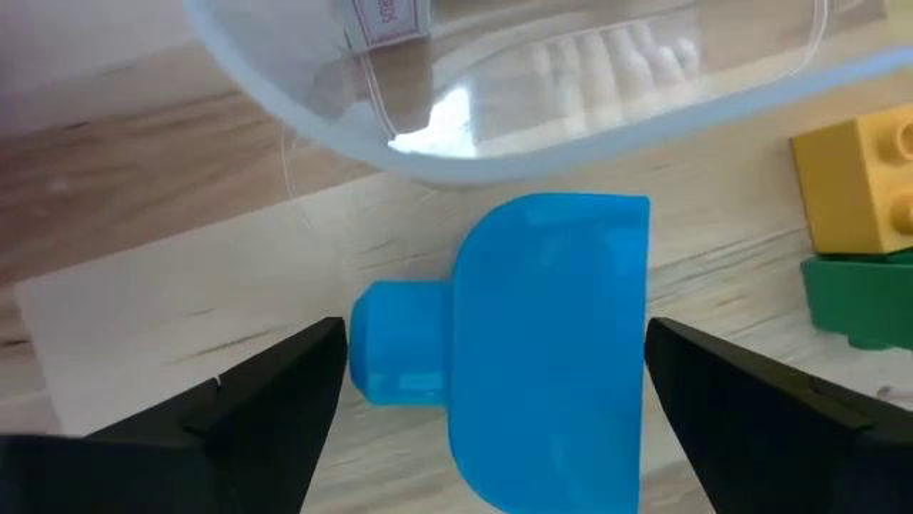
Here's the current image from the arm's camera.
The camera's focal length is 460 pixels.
### The gripper should point straight at the orange block at <853, 156>. How far must it move in each in-plane direction? Report lengths in inches. Just the number. Positive means left and down.
[-3.2, -1.7]

### The gripper should point straight at the green block at <858, 287>. How far must it move in each in-plane direction? Report lengths in inches. Just the number. Count left and down as positive.
[-3.3, -0.5]

### How far should I advance the hand so its fingertips are level with the orange block at <853, 156>? Report lengths in inches. Just the number.
0.4

